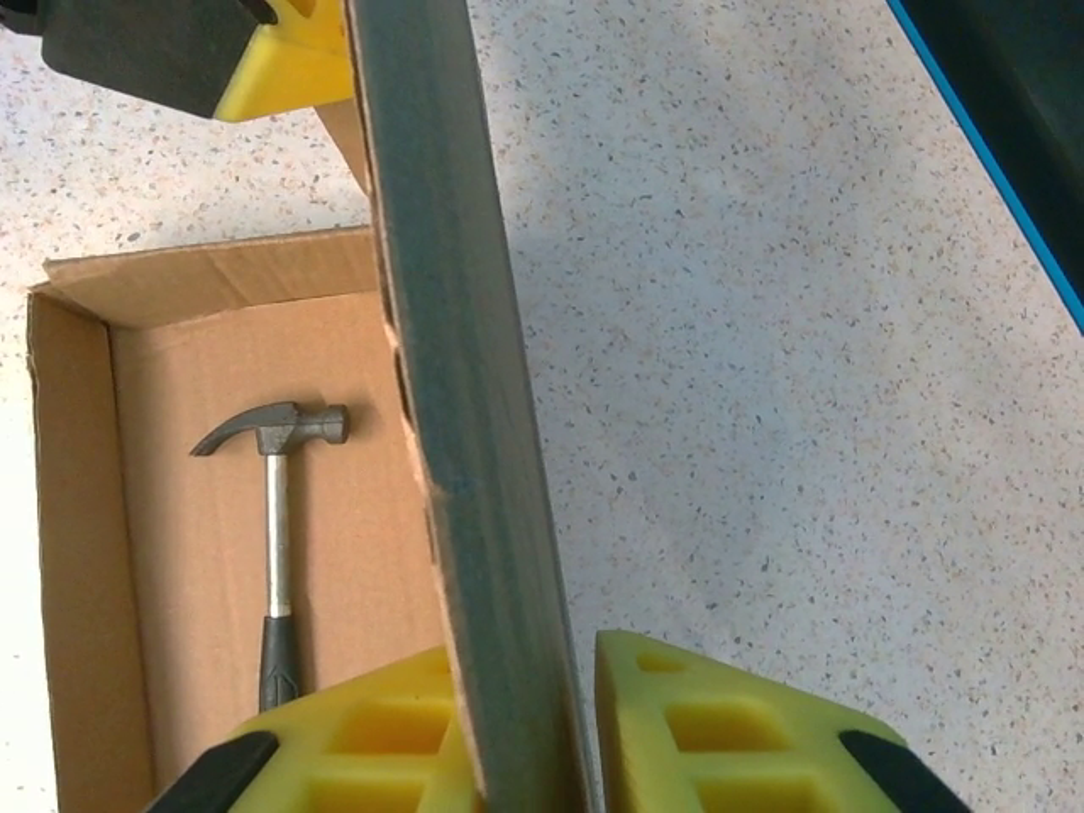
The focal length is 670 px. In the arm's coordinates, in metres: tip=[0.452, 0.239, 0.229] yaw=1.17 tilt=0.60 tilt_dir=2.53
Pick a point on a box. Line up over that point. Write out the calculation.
Box: at (412, 525)
Going straight down, the gripper lands at: (486, 547)
Error right in the image ≈ -0.034 m
Error up in the image ≈ 0.011 m
Image right, in the arm's axes = (cos(yaw), sin(yaw)) = (cos(1.17), sin(1.17)) = (0.390, 0.921)
Image up, in the arm's axes = (-sin(yaw), cos(yaw)) = (-0.921, 0.390)
Move = error right × image right + error up × image up = -0.034 × (0.390, 0.921) + 0.011 × (-0.921, 0.390) = (-0.023, -0.027) m
Target = tip + move = (0.452, 0.239) + (-0.023, -0.027) = (0.429, 0.212) m
Distance to move = √((-0.023)² + (-0.027)²) = 0.035 m
Already lined up (within 0.02 m)? 0.035 ≥ 0.02, so no
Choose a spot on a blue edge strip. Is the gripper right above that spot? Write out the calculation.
Blue edge strip: at (954, 102)
Going straight down, the gripper lands at: (486, 547)
Error right in the image ≈ 0.253 m
Error up in the image ≈ 0.233 m
Image right, in the arm's axes = (cos(yaw), sin(yaw)) = (cos(1.17), sin(1.17)) = (0.390, 0.921)
Image up, in the arm's axes = (-sin(yaw), cos(yaw)) = (-0.921, 0.390)
Move = error right × image right + error up × image up = 0.253 × (0.390, 0.921) + 0.233 × (-0.921, 0.390) = (-0.116, 0.324) m
Target = tip + move = (0.452, 0.239) + (-0.116, 0.324) = (0.336, 0.563) m
Distance to move = √((-0.116)² + 0.324²) = 0.344 m
Lined up (within 0.02 m)? 0.344 ≥ 0.02, so no
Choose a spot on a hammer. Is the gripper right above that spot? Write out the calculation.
Hammer: at (280, 424)
Going straight down, the gripper lands at: (486, 547)
Error right in the image ≈ -0.089 m
Error up in the image ≈ 0.054 m
Image right, in the arm's axes = (cos(yaw), sin(yaw)) = (cos(1.17), sin(1.17)) = (0.390, 0.921)
Image up, in the arm's axes = (-sin(yaw), cos(yaw)) = (-0.921, 0.390)
Move = error right × image right + error up × image up = -0.089 × (0.390, 0.921) + 0.054 × (-0.921, 0.390) = (-0.084, -0.061) m
Target = tip + move = (0.452, 0.239) + (-0.084, -0.061) = (0.368, 0.178) m
Distance to move = √((-0.084)² + (-0.061)²) = 0.104 m
Lined up (within 0.02 m)? 0.104 ≥ 0.02, so no
